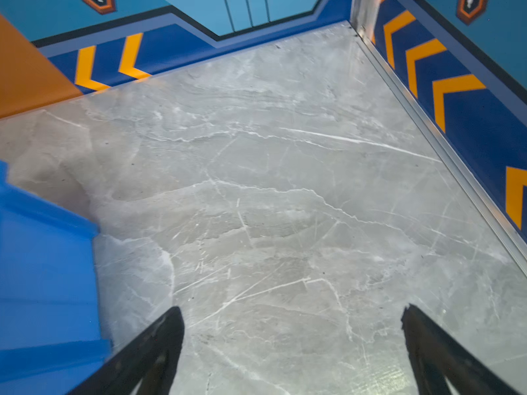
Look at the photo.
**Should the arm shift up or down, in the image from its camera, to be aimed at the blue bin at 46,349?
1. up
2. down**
2.

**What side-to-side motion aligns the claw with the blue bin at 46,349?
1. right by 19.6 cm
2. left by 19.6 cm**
2.

